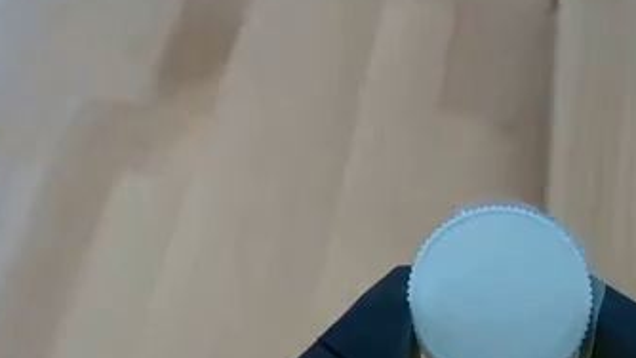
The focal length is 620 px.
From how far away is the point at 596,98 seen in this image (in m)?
0.284

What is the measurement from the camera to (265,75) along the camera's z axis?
1.323 feet

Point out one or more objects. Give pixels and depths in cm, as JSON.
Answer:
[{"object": "small white-capped medicine bottle", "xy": [501, 303], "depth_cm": 8.6}]

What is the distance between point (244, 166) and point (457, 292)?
0.978ft

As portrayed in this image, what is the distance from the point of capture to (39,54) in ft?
1.523

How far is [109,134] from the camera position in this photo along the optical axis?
41.7 centimetres

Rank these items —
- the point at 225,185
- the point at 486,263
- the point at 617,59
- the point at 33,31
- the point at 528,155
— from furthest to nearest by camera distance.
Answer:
the point at 33,31
the point at 225,185
the point at 528,155
the point at 617,59
the point at 486,263

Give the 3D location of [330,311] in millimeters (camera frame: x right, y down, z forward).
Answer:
(8, 69, 326)

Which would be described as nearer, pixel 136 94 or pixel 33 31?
pixel 136 94

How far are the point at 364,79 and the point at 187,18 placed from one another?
138mm

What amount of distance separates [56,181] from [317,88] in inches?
6.69

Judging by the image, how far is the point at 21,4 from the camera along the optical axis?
491 mm

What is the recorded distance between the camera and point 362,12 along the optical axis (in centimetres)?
40.3

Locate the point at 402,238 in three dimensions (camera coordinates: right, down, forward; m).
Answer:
(0.046, 0.032, 0.331)

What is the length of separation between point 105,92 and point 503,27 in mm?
259

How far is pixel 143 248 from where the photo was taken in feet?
1.229

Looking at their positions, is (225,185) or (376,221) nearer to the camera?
(376,221)

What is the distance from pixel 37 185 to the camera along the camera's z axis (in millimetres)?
416
